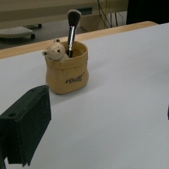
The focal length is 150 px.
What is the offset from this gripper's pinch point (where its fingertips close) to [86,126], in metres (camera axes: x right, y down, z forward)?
(-0.013, 0.060, 0.133)

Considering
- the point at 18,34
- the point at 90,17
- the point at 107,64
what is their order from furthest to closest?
the point at 90,17 > the point at 18,34 > the point at 107,64

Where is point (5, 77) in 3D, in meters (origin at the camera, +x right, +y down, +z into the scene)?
(-0.171, -0.016, 0.344)

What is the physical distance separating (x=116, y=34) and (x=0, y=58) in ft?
1.208

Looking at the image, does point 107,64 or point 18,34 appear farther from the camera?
point 18,34

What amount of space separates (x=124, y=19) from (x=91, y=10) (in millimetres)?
675

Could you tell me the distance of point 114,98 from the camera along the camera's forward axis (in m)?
0.293

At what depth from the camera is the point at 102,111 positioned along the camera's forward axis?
270mm

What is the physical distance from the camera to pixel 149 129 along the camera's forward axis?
0.238 m

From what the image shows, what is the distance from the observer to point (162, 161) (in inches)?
7.94

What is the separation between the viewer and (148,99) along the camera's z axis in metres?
0.289

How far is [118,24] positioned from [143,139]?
80.15 inches

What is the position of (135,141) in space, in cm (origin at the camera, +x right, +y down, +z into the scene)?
(7.7, 8.6, 22.4)

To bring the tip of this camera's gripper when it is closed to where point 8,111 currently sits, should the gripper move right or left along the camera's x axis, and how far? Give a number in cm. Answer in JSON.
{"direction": "left", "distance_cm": 5.0}

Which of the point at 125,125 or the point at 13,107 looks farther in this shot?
the point at 125,125

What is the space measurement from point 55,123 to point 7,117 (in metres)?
0.194

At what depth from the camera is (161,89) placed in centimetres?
31.1

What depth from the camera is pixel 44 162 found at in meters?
0.205

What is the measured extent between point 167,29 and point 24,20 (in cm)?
120.0

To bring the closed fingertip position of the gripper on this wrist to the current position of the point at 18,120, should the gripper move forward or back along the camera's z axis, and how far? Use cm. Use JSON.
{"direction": "back", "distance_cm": 4.9}

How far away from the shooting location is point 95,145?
0.222 m

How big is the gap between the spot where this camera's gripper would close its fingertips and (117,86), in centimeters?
21.3

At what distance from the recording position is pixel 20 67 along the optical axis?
373 mm

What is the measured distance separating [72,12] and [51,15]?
4.188 feet

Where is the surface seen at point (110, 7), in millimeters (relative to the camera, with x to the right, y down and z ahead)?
(284, -844, 1651)

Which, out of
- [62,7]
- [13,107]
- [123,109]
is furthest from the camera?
[62,7]

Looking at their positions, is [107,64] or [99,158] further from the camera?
[107,64]
